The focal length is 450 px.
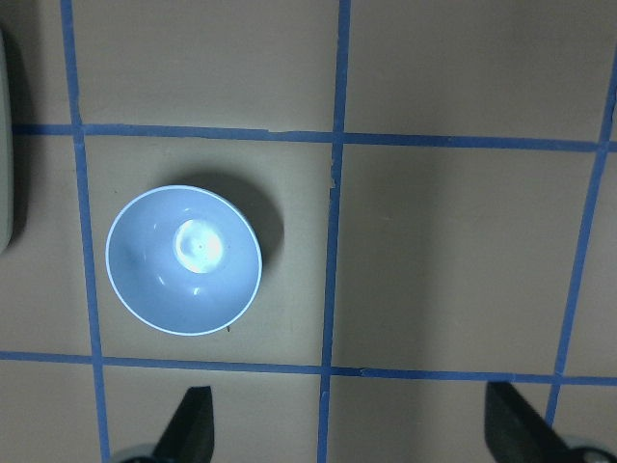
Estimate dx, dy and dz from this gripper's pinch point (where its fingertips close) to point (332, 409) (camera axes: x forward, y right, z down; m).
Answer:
(0.320, 0.010, 0.132)

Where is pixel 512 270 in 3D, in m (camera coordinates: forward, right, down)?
(0.438, 0.197, 0.036)

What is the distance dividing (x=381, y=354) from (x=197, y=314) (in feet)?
0.63

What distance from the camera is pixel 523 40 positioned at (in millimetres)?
387

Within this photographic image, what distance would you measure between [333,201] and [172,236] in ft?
0.52

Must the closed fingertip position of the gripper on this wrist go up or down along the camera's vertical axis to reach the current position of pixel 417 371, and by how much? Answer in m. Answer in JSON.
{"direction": "down", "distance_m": 0.087}

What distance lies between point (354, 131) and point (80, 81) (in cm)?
25.2

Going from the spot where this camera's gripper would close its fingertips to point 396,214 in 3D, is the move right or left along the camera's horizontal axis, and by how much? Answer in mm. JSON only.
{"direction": "right", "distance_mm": 69}

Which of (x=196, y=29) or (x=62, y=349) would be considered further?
(x=62, y=349)

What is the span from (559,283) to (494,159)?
14.2 cm

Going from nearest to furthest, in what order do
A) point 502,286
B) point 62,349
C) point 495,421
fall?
point 495,421, point 502,286, point 62,349

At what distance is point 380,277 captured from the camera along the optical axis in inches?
17.46

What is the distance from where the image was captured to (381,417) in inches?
18.96

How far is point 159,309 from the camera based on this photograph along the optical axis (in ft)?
1.37

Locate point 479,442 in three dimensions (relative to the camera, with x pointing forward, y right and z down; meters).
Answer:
(0.487, 0.184, 0.228)

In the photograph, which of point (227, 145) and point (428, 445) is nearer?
point (227, 145)

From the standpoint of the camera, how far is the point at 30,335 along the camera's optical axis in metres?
0.47

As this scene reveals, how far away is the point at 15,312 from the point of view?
1.514 ft

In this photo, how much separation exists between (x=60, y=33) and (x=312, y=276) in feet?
1.04

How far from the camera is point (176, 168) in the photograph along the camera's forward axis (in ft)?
1.39

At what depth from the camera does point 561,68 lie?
0.39 m

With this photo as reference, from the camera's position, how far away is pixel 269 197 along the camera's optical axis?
0.43 meters

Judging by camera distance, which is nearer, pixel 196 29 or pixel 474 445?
pixel 196 29

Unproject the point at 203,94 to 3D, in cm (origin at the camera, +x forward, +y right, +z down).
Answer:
(40.5, -9.7, -12.6)

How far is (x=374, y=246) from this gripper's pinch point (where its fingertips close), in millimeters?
284

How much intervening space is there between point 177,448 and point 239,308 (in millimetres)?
296

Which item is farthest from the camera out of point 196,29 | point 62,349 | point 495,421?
point 62,349
